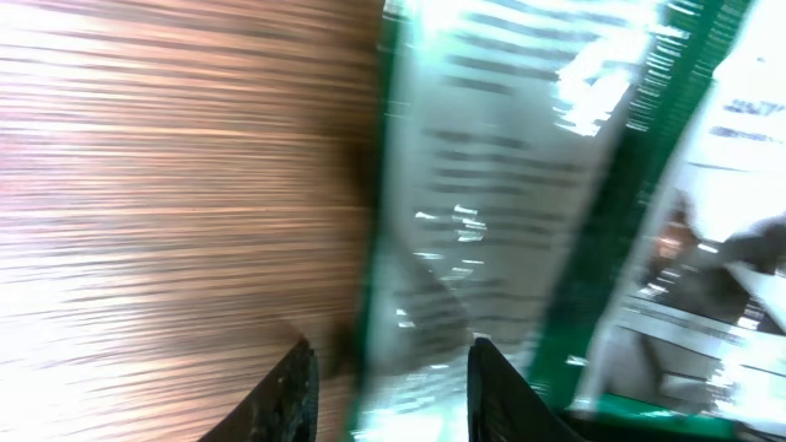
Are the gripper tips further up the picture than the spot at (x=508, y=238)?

No.

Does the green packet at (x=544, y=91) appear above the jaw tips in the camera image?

Yes.

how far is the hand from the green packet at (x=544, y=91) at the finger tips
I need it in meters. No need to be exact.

I estimate 0.07m.

